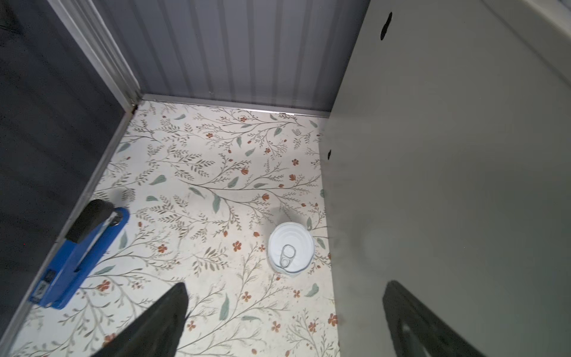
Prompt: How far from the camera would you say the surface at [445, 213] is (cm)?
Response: approximately 13.8 cm

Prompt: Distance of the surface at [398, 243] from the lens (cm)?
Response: approximately 18.7 cm

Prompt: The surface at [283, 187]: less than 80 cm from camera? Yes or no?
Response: yes

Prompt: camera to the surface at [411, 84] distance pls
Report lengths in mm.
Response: approximately 177 mm

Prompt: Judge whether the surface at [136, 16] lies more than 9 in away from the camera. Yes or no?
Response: yes

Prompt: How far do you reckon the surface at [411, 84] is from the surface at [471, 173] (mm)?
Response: approximately 93 mm

